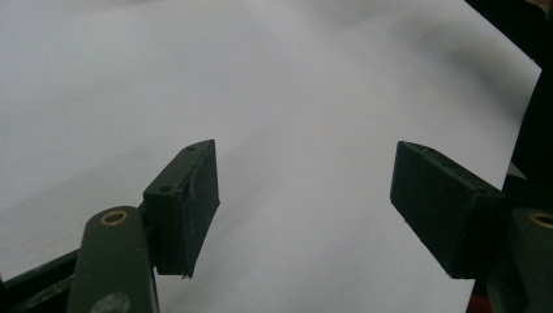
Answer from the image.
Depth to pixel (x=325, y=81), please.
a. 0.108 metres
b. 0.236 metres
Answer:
b.
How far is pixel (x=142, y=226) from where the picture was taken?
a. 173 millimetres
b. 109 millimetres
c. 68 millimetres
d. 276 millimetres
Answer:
c.
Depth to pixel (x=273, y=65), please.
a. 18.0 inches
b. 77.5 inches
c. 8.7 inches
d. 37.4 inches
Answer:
c.
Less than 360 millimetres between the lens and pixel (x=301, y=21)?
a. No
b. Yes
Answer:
b.
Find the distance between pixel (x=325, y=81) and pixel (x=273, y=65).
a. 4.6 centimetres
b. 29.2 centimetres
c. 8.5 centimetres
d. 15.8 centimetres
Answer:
a.
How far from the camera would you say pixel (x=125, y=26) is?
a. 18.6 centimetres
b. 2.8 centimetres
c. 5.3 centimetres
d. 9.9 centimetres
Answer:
a.
